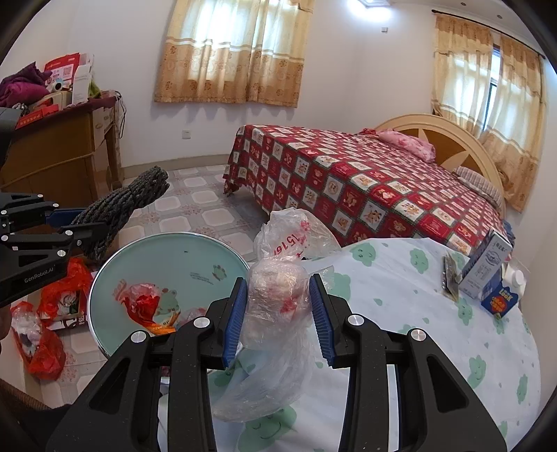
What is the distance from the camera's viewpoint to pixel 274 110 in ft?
7.106

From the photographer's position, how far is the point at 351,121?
2682 mm

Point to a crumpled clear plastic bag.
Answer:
[278,299]

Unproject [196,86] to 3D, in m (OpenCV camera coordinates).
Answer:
(-0.705, -1.268, 1.519)

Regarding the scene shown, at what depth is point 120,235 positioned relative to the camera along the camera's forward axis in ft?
3.515

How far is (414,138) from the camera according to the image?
5.946ft

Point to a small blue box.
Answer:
(499, 301)

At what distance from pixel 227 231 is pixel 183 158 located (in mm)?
1150

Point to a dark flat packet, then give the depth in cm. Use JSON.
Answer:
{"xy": [450, 275], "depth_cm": 28.4}

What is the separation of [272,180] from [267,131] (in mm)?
295

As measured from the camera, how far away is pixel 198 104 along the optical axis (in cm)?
169.3

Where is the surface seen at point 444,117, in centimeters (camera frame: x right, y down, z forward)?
(189.8, -124.9, 161.5)

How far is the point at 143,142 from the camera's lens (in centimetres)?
160.5

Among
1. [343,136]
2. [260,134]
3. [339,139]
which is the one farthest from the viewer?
[343,136]

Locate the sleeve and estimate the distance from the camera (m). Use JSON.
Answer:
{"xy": [122, 205], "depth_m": 0.167}

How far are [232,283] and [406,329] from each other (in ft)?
0.838

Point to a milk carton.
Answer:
(485, 268)

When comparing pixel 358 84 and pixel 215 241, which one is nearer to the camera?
pixel 215 241

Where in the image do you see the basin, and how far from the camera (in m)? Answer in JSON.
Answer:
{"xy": [167, 254], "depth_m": 0.312}

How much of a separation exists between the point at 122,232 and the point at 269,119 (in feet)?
6.212

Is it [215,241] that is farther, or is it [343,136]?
[343,136]

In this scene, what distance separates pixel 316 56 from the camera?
1.929 meters

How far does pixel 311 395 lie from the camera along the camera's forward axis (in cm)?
14.1
